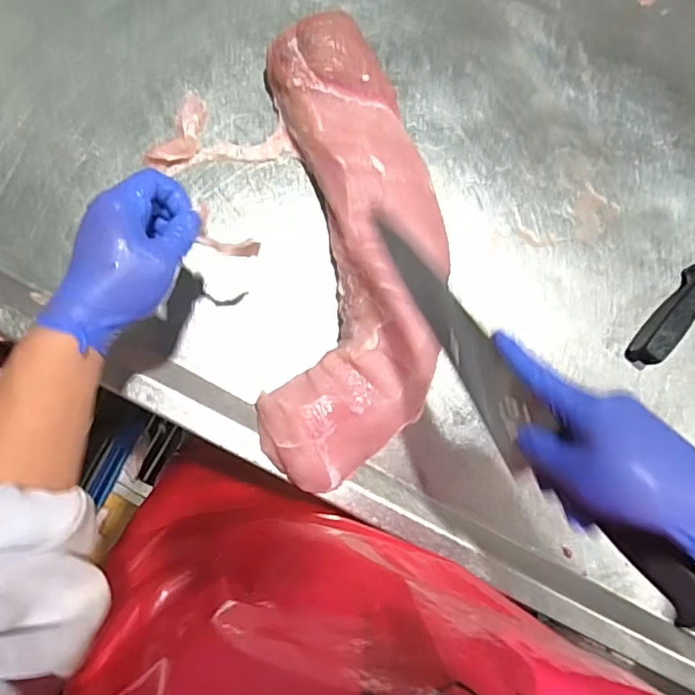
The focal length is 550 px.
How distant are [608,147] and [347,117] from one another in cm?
29.6

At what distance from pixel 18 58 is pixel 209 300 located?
300 mm

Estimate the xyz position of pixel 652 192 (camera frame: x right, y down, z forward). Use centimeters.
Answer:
(33.2, -16.8, 62.9)

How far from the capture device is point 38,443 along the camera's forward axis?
32.9 centimetres

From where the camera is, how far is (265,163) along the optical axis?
1.864ft

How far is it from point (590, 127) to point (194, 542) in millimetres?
589

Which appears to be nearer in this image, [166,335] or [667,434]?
[667,434]

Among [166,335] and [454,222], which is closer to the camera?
[166,335]

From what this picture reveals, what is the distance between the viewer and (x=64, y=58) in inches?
21.48

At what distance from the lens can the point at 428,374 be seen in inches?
20.91

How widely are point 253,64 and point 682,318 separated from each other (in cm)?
51.2

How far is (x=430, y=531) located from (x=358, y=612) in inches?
10.69

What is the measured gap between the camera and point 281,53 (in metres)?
0.534

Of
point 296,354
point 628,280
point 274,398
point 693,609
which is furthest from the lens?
point 628,280

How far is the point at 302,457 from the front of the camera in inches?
19.44

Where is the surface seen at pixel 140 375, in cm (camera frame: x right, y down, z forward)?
(-19.8, 2.7, 51.0)

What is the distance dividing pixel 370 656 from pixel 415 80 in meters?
0.556

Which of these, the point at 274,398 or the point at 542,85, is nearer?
the point at 274,398

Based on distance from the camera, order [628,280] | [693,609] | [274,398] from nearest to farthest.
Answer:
[693,609] < [274,398] < [628,280]

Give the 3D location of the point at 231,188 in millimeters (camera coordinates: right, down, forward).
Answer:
(-119, -161, 562)

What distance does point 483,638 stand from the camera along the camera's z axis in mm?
264

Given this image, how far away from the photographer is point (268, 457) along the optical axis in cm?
51.0

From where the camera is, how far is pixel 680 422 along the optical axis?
0.605 m
